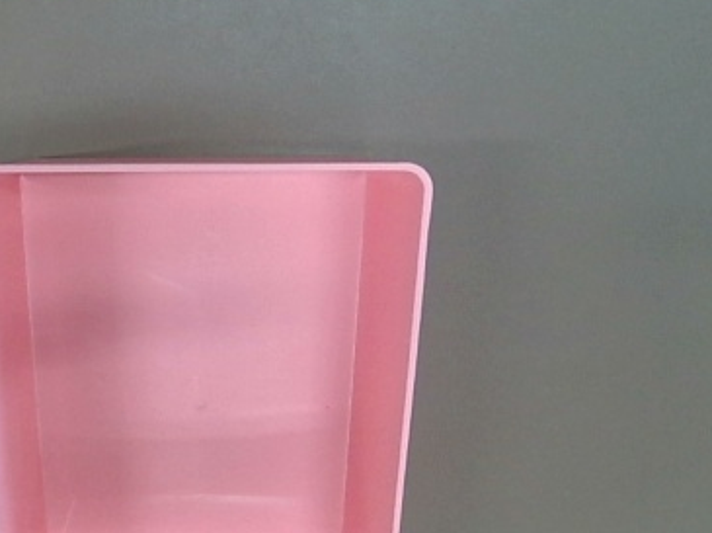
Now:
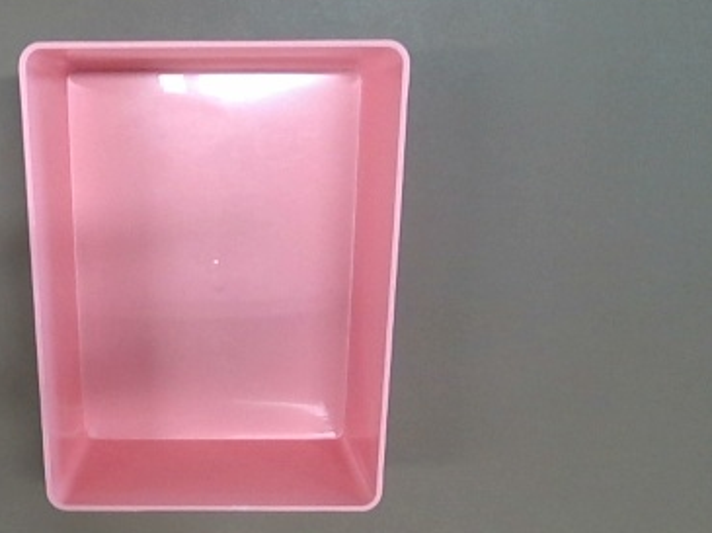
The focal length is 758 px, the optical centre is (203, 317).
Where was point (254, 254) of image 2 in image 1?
[241, 371]
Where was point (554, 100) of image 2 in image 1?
[586, 203]
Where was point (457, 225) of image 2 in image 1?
[470, 338]
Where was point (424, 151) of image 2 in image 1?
[436, 259]
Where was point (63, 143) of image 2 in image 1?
[17, 254]
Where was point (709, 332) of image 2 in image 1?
out of view
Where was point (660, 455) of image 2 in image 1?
out of view
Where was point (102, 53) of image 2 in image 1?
[61, 173]
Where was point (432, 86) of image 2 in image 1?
[447, 187]
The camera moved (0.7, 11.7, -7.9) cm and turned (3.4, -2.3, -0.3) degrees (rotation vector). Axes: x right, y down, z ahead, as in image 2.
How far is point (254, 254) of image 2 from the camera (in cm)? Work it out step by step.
Same point in image 1: (241, 371)
Lens distortion: small
Without the rotation = (241, 371) rotated by (-3.4, 2.3, 0.3) degrees = (272, 417)
Disparity in y = 417 - 254 = 163 px
Pixels from centre = 417 - 317 = 100 px
Depth = (focal length * move down - pixels from centre * move ahead) / disparity = (758 * 11.7 - 100 * (-7.9)) / 163 = (8868.6 - (-790)) / 163 = 9658.6 / 163 = 59.3 cm
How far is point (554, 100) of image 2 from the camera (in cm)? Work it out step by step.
Same point in image 1: (586, 203)
Lens distortion: small
Without the rotation = (586, 203) rotated by (-3.4, 2.3, 0.3) degrees = (623, 249)
Disparity in y = 249 - 100 = 149 px
Pixels from centre = 249 - 317 = -68 px
Depth = (focal length * move down - pixels from centre * move ahead) / disparity = (758 * 11.7 - (-68) * (-7.9)) / 149 = (8868.6 - 537.2) / 149 = 8331.4 / 149 = 55.9 cm
